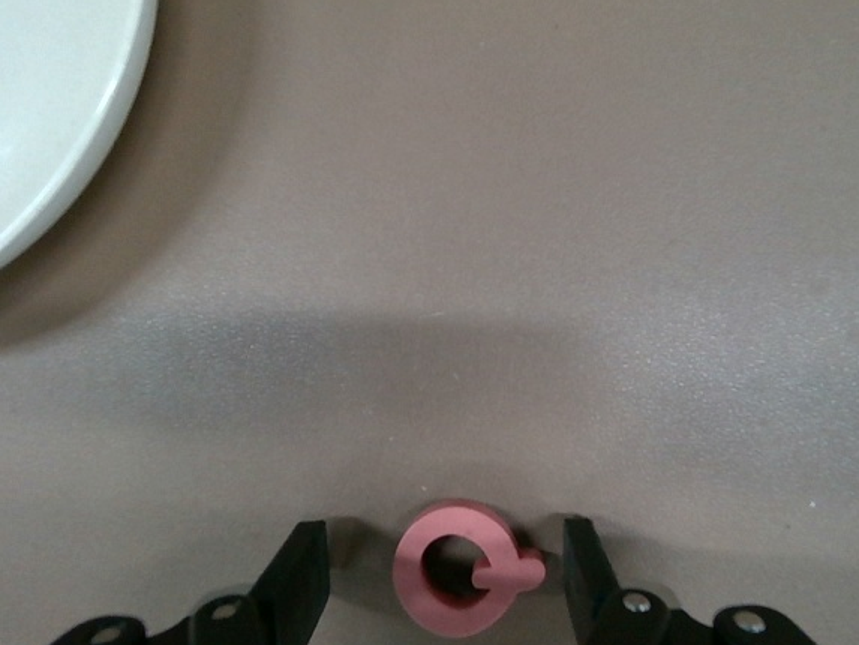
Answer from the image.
(1) is there a pale plate here
Solution: yes
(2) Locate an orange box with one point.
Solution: can't see any orange box
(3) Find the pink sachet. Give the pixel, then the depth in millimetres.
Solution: not in the image
